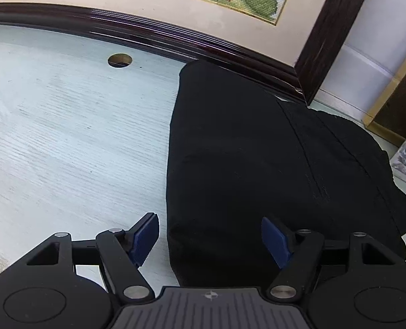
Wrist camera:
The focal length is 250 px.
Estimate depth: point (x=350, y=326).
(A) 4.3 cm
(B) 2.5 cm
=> (A) 4.3 cm
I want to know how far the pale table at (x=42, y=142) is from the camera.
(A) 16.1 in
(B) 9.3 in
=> (B) 9.3 in
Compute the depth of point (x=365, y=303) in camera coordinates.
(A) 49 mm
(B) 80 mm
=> (A) 49 mm
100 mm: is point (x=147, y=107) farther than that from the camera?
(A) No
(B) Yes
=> (B) Yes
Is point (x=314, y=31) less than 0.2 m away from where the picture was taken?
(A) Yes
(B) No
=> (B) No
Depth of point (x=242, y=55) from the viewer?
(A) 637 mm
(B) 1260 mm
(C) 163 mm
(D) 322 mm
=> (D) 322 mm
